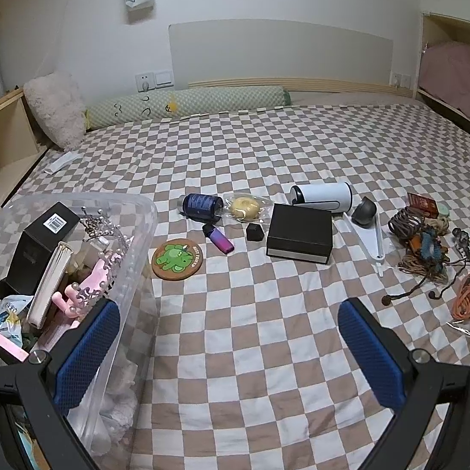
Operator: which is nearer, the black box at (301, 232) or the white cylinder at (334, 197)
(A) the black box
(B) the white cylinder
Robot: A
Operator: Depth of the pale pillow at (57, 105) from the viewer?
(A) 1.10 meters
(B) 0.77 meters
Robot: B
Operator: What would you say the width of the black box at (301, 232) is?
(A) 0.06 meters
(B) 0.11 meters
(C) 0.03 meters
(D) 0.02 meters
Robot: B
